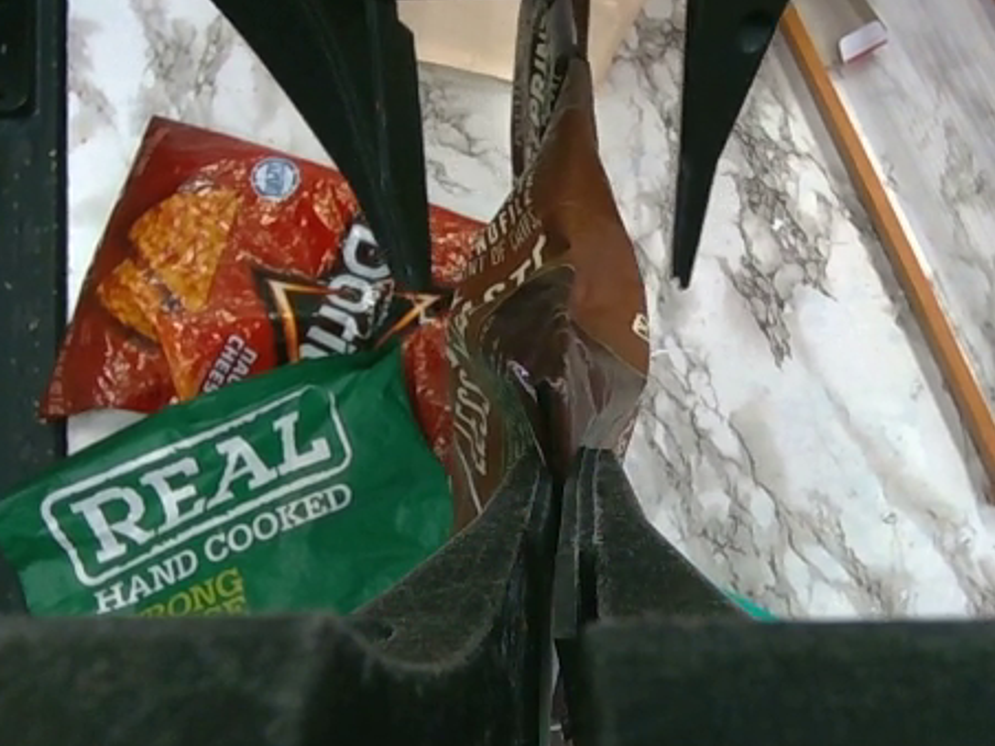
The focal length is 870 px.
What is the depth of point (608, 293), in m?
0.17
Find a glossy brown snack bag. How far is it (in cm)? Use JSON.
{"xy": [547, 331], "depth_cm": 15.4}
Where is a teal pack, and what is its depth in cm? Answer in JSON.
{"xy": [287, 489], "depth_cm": 39.8}
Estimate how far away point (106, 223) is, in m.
0.47
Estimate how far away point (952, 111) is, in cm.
57.8
